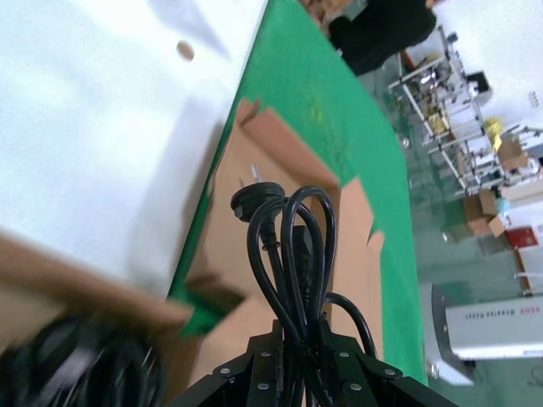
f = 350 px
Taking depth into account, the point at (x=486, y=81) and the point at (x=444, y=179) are 1.30 m apart.
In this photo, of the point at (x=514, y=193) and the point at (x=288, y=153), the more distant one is the point at (x=514, y=193).
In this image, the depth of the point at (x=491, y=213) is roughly 4.78 m.
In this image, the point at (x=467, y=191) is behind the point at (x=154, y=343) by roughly 4.88 m.
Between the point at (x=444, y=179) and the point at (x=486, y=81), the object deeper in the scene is the point at (x=444, y=179).
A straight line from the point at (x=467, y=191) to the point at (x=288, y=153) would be 5.47 m long.
